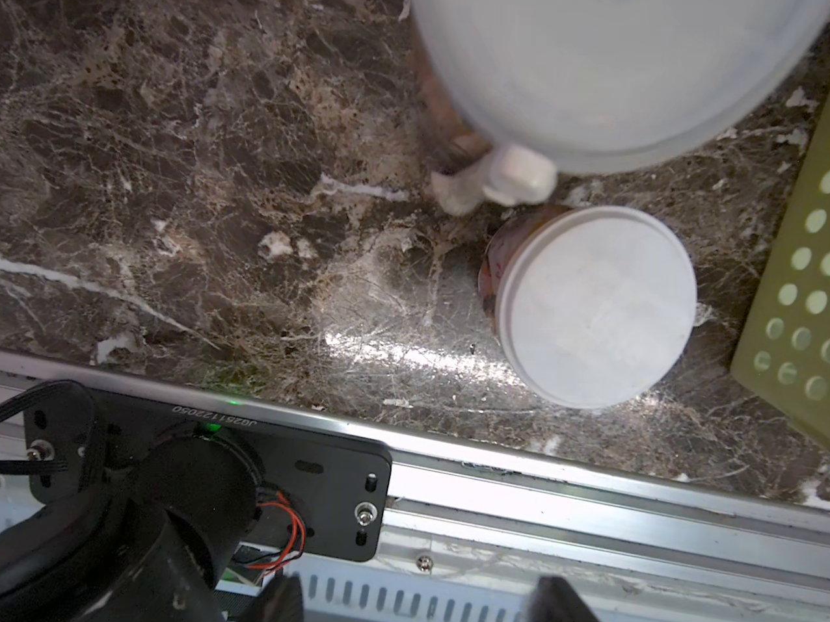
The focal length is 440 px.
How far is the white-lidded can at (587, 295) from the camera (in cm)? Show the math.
Actual size ≈ 6.5 cm
Endpoints: (586, 408), (588, 208)
Apparent size = √((588 - 586)² + (408 - 208)²) = 200 px
Distance = focal length · actual size / apparent size = 440 · 6.5 / 200 = 14.3 cm
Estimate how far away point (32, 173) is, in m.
0.20
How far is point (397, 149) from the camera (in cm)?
20.0
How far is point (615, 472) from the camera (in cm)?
25.0
